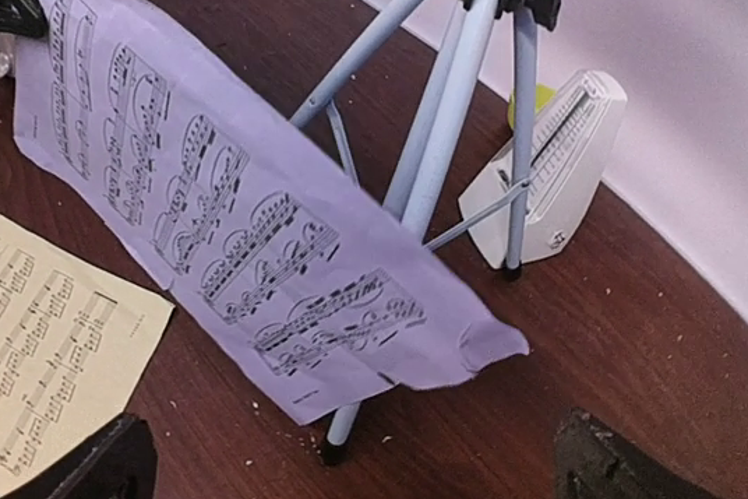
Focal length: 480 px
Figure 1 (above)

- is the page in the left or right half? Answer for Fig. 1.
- Left.
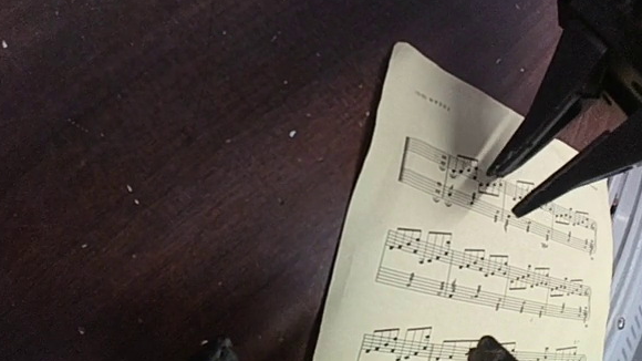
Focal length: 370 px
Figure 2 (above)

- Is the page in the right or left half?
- Right.
